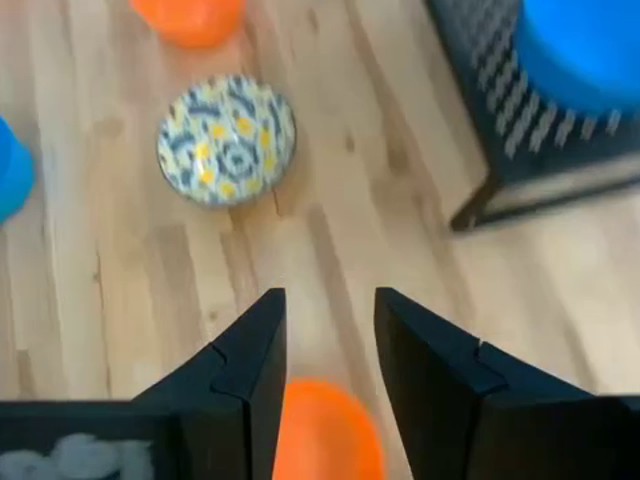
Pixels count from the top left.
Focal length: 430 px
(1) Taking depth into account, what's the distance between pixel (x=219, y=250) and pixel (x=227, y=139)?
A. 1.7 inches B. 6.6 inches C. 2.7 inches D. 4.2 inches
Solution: D
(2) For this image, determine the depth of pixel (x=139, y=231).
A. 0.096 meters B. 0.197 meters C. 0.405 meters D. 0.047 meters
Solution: C
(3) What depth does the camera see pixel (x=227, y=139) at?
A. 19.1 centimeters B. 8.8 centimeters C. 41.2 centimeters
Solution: C
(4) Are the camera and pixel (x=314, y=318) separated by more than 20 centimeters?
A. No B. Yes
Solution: B
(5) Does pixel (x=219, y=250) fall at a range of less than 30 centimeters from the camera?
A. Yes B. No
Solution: B
